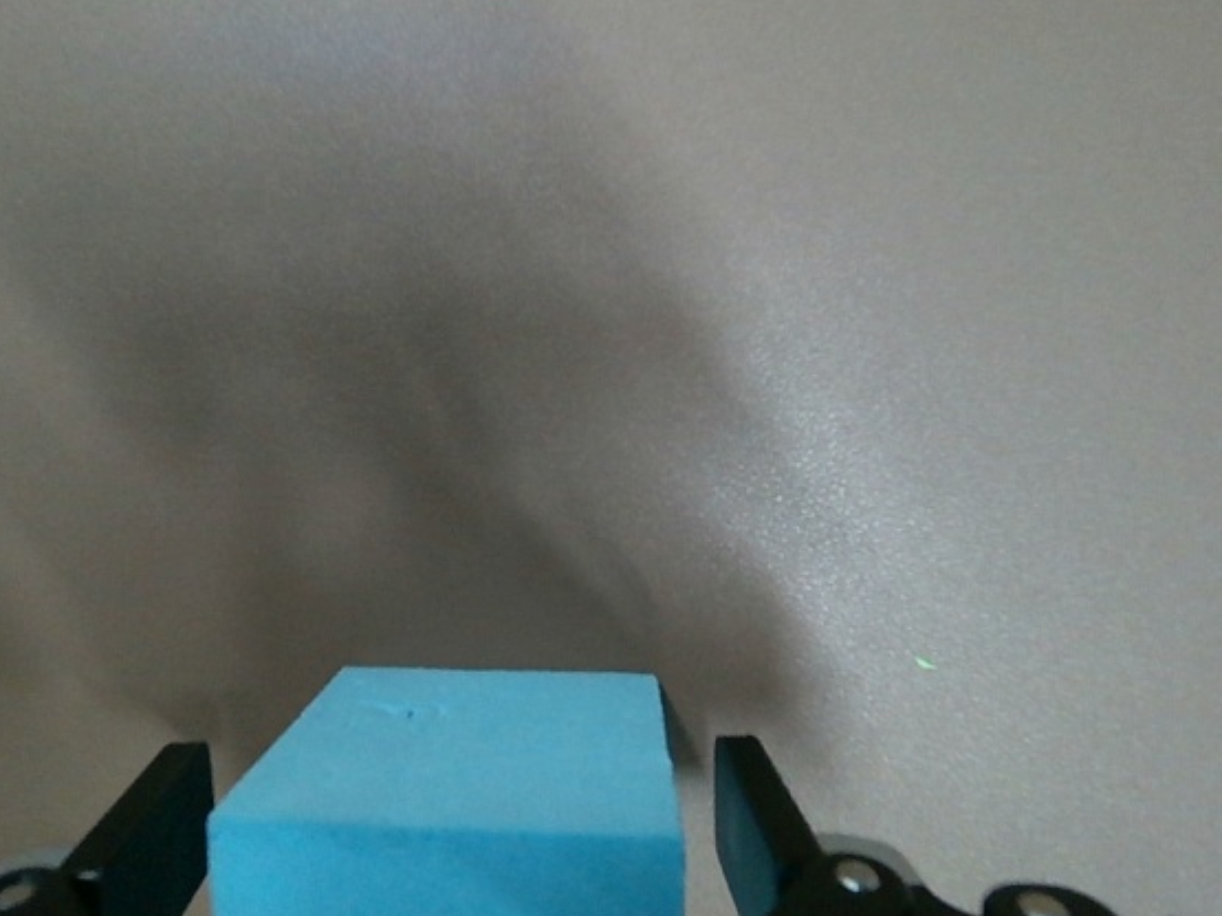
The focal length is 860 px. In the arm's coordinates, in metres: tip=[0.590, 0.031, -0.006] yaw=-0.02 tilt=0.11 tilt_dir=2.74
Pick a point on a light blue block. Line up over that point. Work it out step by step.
Light blue block: at (450, 800)
Where the gripper would land: (466, 749)
Error right in the picture ≈ 0.007 m
Error up in the picture ≈ 0.017 m, after correcting for the viewing angle (in raw pixels, the point is below the landing spot)
Picture right, in the arm's axes = (cos(yaw), sin(yaw)) = (cos(-0.02), sin(-0.02)) = (1.000, -0.020)
Picture up, in the arm's axes = (-sin(yaw), cos(yaw)) = (0.020, 1.000)
Move = error right · picture right + error up · picture up = 0.007 · (1.000, -0.020) + 0.017 · (0.020, 1.000) = (0.007, 0.017) m
New position = tip + move = (0.590, 0.031) + (0.007, 0.017) = (0.597, 0.048) m
Length of the move = √(0.007² + 0.017²) = 0.018 m
Lined up before the move (within 0.02 m)? 0.018 < 0.02, so yes
